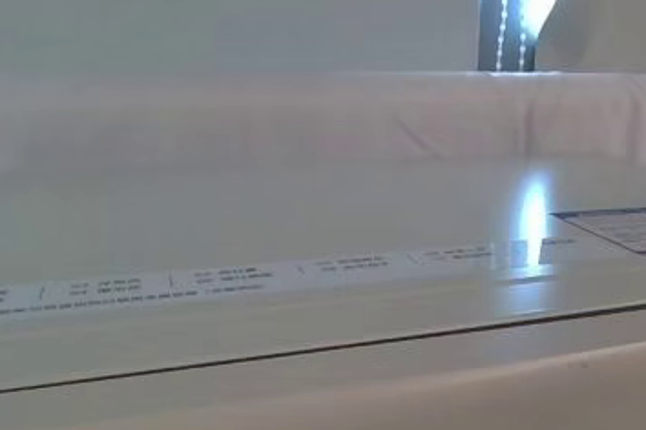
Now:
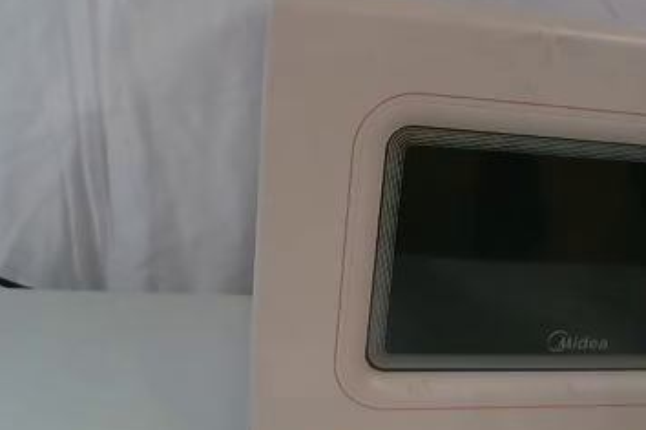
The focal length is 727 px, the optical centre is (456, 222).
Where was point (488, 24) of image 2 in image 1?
out of view
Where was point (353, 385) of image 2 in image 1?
out of view
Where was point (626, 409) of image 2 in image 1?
out of view
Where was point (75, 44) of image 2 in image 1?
out of view
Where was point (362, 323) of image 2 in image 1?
out of view
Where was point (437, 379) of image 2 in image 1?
out of view
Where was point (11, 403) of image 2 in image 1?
out of view
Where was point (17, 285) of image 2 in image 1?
out of view
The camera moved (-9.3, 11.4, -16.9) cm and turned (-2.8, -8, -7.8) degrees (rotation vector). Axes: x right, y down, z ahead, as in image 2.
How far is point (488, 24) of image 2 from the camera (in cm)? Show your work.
Match in image 1: out of view, so can't triangulate
Estimated depth ≈ 31.0 cm
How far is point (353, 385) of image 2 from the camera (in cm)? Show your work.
Match in image 1: out of view, so can't triangulate
Estimated depth ≈ 36.0 cm
